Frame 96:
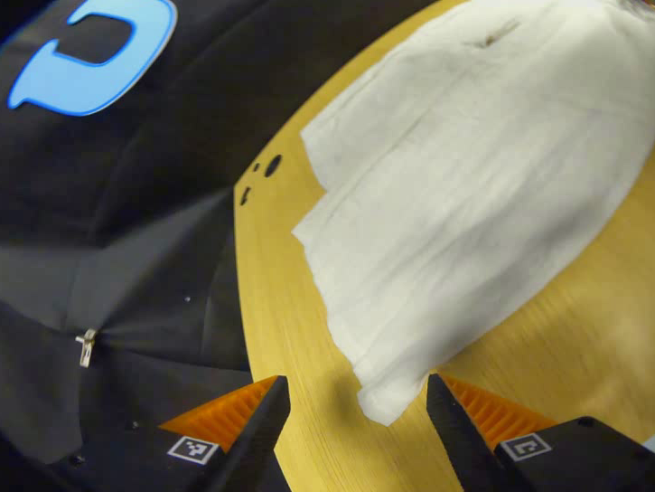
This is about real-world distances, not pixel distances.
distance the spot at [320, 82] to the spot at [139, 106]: 379mm
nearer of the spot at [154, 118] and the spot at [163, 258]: the spot at [154, 118]
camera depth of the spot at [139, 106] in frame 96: 395mm
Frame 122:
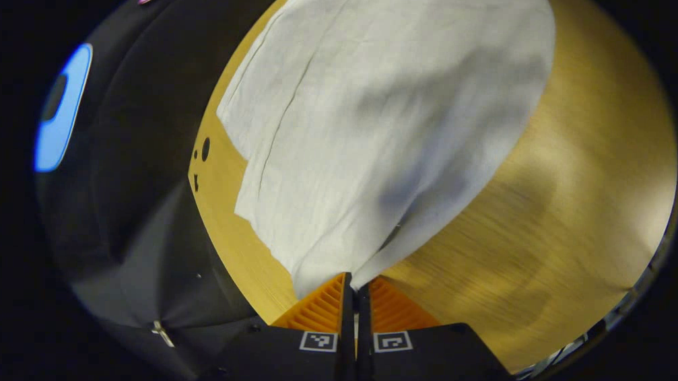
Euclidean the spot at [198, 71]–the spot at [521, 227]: 595mm
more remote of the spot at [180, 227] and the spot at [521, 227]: the spot at [180, 227]
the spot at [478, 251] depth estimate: 101mm
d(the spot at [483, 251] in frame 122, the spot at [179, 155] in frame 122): 622mm
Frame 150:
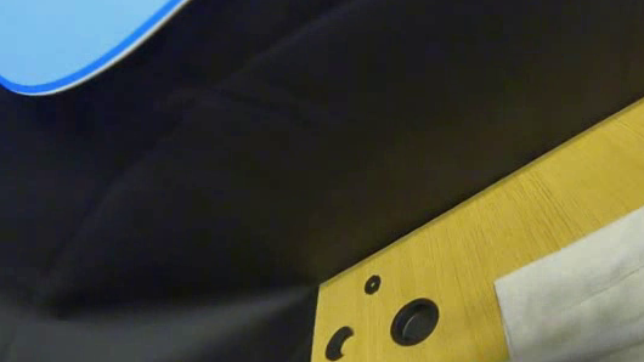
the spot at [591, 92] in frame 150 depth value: 280mm
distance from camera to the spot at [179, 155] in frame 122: 443mm
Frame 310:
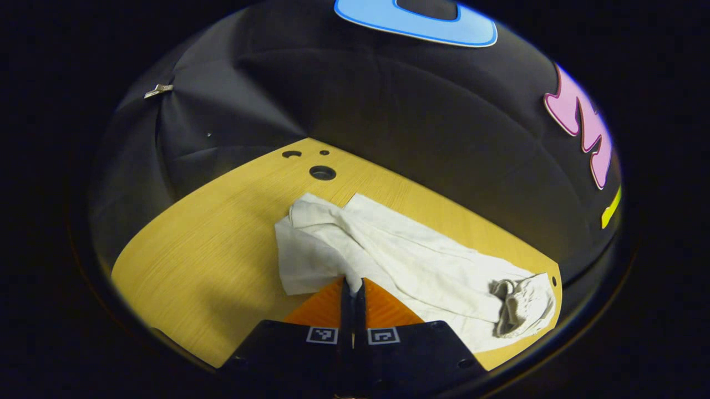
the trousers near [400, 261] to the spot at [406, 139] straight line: 256mm
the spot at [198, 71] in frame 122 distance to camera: 341mm
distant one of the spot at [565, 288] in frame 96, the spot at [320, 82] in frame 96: the spot at [320, 82] in frame 96
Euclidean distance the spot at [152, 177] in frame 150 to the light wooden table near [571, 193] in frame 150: 385mm
